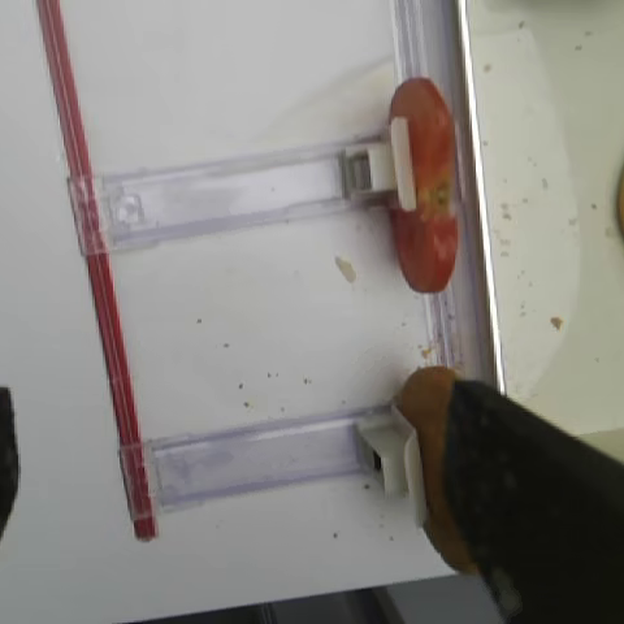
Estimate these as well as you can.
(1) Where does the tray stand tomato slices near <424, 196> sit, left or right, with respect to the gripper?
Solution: Right, I think.
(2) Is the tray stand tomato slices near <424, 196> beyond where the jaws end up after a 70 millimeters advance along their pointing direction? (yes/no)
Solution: Yes
